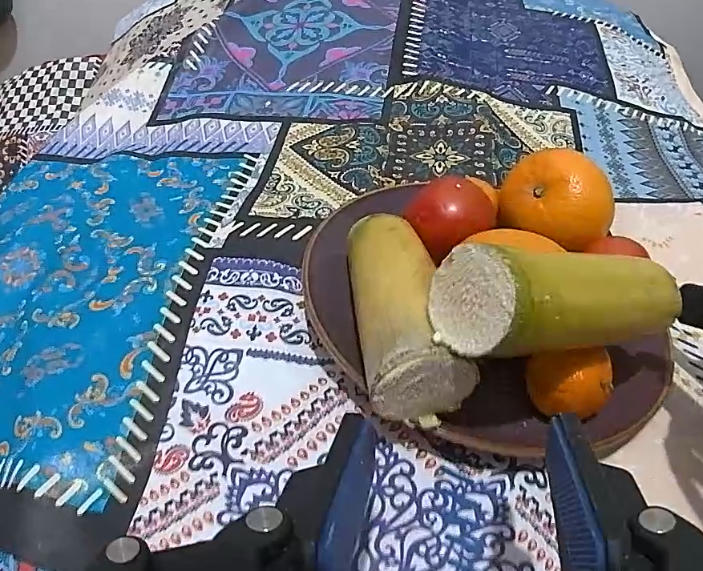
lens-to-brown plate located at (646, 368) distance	20.7 centimeters.
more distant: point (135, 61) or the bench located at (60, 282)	Point (135, 61).
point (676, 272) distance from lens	26.0 centimeters.
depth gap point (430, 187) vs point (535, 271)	10.2 centimeters.
